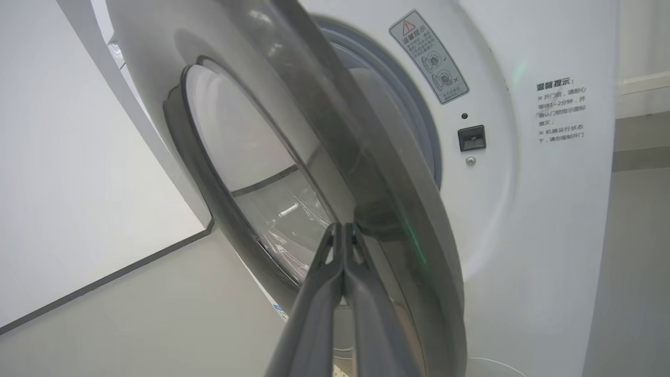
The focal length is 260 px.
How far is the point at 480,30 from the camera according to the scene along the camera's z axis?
0.165 meters

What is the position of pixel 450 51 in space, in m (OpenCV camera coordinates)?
(0.087, -0.103, 0.189)

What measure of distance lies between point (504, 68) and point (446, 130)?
0.063 meters

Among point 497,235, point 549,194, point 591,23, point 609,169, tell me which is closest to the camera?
point 591,23

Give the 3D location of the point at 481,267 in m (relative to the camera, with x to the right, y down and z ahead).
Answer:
(0.148, 0.081, 0.254)

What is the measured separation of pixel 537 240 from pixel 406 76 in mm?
178

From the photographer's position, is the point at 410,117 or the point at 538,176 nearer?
the point at 538,176

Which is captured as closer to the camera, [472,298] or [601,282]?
[601,282]

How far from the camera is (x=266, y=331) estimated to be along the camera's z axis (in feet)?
2.200

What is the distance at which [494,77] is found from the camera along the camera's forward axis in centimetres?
17.9

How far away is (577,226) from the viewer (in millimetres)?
193

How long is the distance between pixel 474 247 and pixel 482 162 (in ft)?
0.307

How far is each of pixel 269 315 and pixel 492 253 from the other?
65.9 centimetres

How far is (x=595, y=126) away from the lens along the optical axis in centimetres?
15.9

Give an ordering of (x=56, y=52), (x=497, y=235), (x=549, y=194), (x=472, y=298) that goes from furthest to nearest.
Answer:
(x=56, y=52) > (x=472, y=298) > (x=497, y=235) > (x=549, y=194)

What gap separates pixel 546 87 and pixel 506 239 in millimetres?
131

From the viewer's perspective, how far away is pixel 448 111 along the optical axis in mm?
212

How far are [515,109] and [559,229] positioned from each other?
0.351ft

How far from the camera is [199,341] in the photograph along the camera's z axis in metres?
0.723

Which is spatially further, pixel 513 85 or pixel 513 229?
pixel 513 229

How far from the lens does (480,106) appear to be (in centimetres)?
19.8

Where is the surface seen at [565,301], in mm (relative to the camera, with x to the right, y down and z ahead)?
(214, 106, 228)

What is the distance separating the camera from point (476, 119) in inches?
8.03
